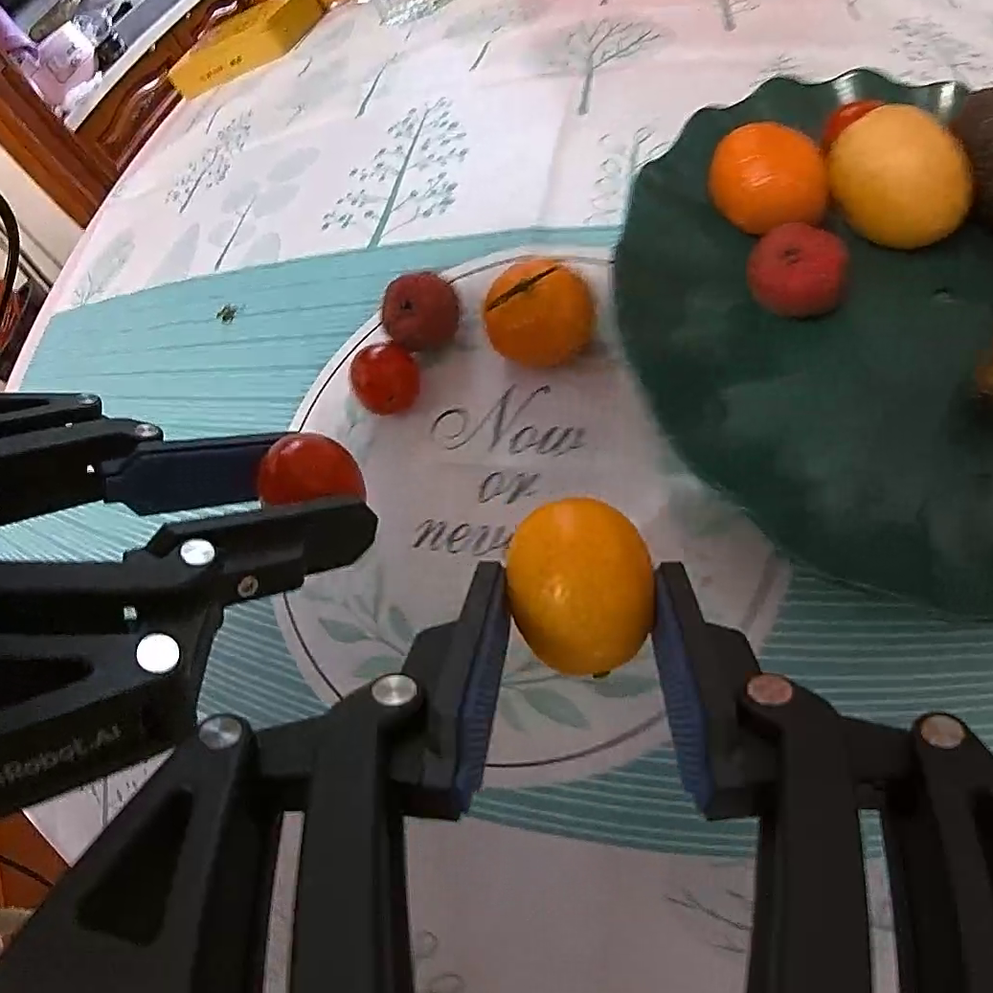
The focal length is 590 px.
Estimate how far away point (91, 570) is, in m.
0.07
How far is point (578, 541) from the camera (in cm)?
10.9
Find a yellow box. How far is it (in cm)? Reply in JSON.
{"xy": [242, 46], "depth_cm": 45.0}
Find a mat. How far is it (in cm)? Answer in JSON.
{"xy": [348, 630], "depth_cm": 18.8}
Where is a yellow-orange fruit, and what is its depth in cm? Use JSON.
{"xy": [579, 584], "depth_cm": 10.5}
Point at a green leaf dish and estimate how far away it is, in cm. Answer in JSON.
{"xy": [913, 515], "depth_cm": 14.7}
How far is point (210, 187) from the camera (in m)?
0.36
